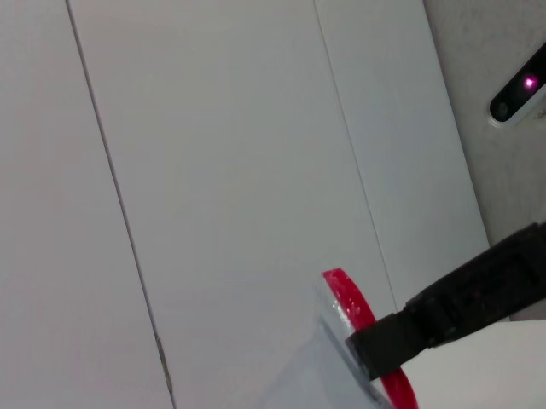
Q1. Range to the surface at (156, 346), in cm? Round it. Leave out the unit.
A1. 41

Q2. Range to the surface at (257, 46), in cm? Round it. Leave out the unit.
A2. 53

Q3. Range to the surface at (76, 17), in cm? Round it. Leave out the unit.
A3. 41

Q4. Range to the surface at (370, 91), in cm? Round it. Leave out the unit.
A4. 63

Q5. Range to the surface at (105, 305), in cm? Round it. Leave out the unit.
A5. 39

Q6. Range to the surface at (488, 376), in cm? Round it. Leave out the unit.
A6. 57

